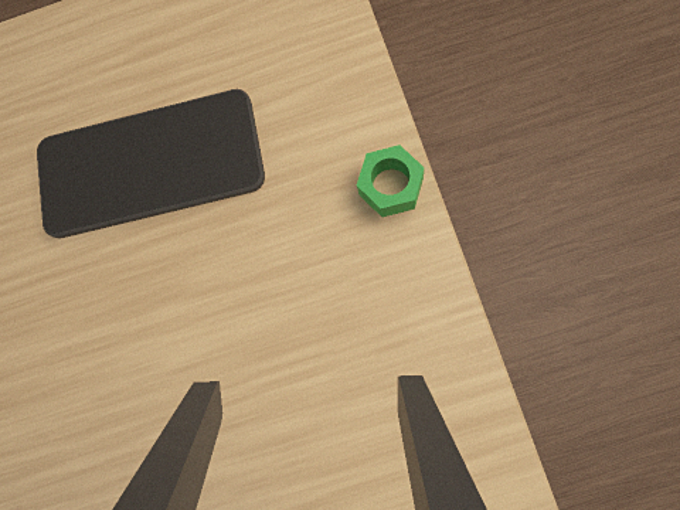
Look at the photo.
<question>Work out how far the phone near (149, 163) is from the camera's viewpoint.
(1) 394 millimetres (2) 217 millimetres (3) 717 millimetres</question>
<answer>1</answer>
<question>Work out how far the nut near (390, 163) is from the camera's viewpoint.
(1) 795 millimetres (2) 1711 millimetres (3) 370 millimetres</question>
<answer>3</answer>
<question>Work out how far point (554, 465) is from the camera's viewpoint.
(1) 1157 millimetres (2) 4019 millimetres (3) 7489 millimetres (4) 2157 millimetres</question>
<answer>1</answer>
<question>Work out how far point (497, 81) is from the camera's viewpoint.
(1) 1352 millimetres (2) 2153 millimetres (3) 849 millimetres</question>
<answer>1</answer>
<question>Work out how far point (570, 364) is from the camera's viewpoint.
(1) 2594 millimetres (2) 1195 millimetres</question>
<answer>2</answer>
